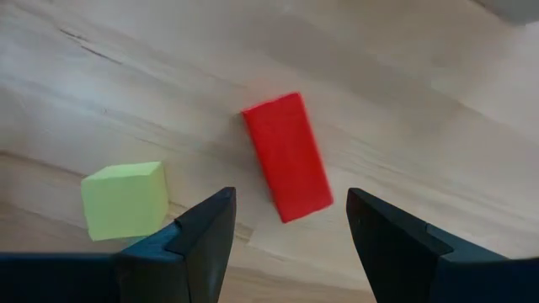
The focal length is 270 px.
The vertical component of the red bar's offset from the gripper axis, in the wrist image, is 1.0 centimetres up.
The side of the gripper that the yellow-green cube is on is the left.
Along the tool axis, the yellow-green cube sits beyond the tool tip by 1.0 centimetres.
